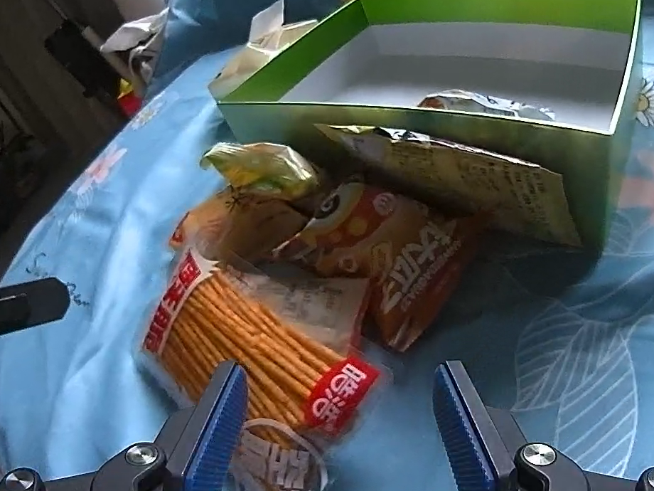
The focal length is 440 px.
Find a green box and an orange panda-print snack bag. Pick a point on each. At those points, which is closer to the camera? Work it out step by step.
Green box: pixel (564, 50), depth ≈ 30.0 cm
Orange panda-print snack bag: pixel (410, 250), depth ≈ 19.4 cm
Compare the depths: 19.4 < 30.0
Closer to the camera: orange panda-print snack bag
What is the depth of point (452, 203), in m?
0.20
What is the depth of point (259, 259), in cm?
26.5
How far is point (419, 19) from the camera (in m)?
0.36
